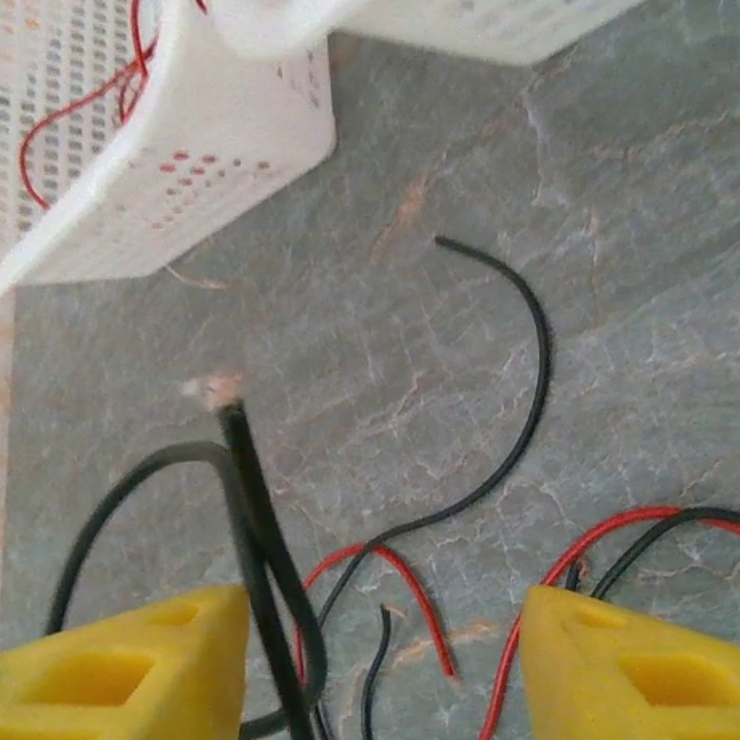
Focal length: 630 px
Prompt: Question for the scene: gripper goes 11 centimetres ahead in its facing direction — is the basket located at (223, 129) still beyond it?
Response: Yes.

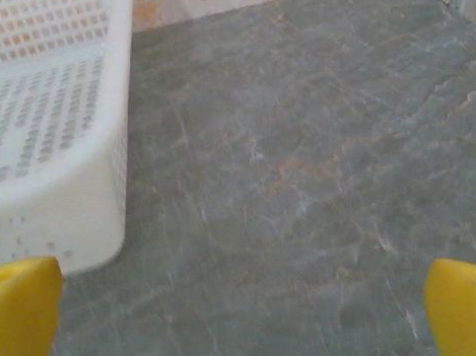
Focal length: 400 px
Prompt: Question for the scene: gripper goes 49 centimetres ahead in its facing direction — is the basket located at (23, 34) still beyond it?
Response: No.

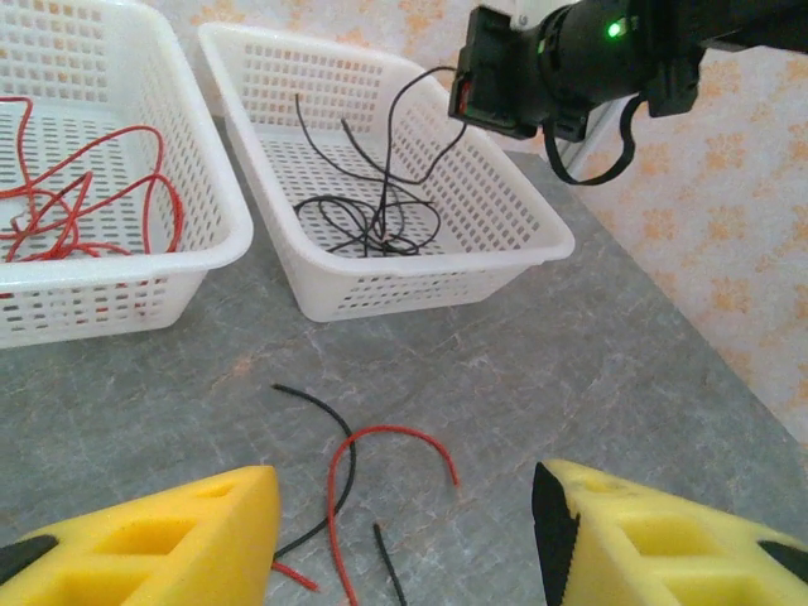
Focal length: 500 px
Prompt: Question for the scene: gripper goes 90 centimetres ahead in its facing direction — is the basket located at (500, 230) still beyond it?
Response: No.

